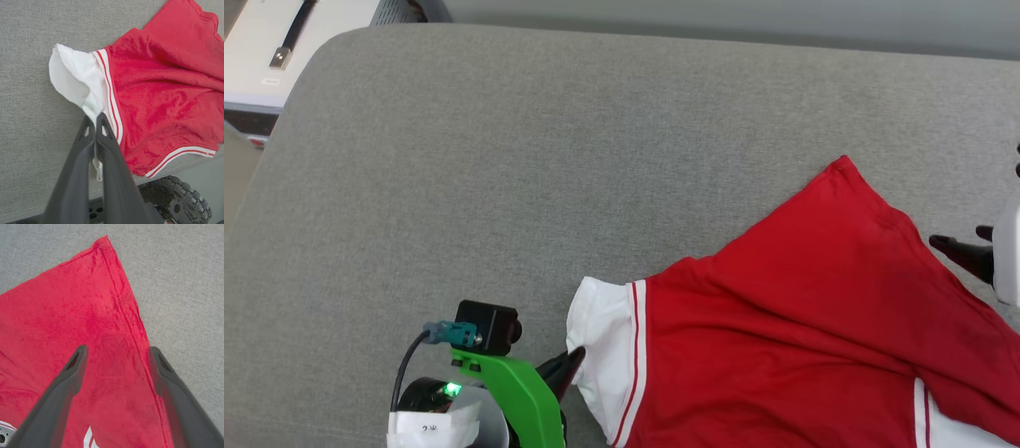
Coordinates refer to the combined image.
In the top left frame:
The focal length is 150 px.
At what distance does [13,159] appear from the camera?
0.15m

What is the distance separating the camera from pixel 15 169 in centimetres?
14.9

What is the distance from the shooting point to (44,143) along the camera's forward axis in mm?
162

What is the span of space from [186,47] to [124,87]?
155mm

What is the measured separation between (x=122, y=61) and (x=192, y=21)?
0.19m

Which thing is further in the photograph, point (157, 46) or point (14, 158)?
point (157, 46)

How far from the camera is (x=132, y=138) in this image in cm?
20.3

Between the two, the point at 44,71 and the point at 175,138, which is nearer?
the point at 44,71

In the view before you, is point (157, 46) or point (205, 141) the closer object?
point (157, 46)

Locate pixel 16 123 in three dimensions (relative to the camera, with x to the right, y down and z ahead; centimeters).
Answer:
(-10.0, 1.2, 14.8)

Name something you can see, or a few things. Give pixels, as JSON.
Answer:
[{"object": "white sleeve", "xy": [75, 78]}]

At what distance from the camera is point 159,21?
0.25m

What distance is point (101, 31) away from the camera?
201mm

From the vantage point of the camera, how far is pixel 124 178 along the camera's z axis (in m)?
0.06

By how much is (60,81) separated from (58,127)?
58 mm

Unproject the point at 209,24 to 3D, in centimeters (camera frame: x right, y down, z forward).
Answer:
(19.3, -17.4, 31.7)

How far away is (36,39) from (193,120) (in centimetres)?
25.0

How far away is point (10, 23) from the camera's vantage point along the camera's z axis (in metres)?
0.15
